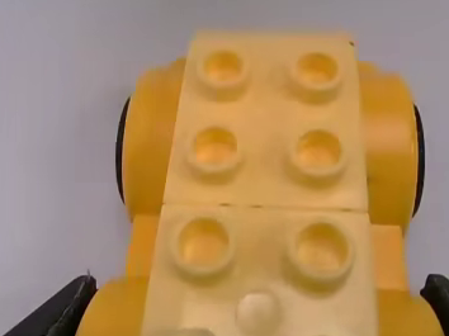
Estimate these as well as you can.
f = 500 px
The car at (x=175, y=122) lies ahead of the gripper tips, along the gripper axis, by 1.1 cm.
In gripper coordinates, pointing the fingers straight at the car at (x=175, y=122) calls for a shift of 1.4 cm to the left and 3.4 cm up.
